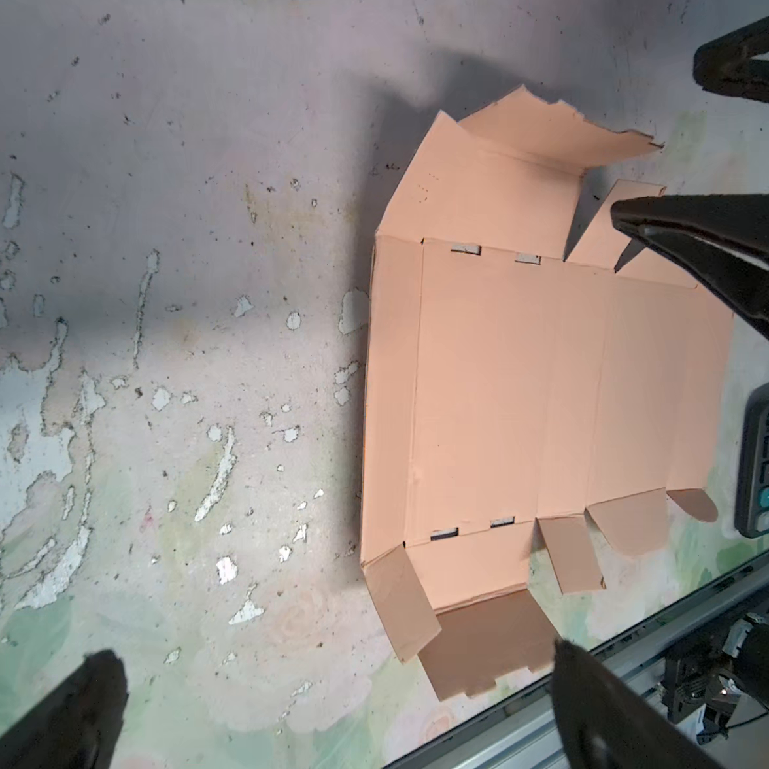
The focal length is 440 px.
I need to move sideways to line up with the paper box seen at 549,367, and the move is 0.127 m to the right.
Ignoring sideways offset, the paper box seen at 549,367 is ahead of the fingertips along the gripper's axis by 0.181 m.
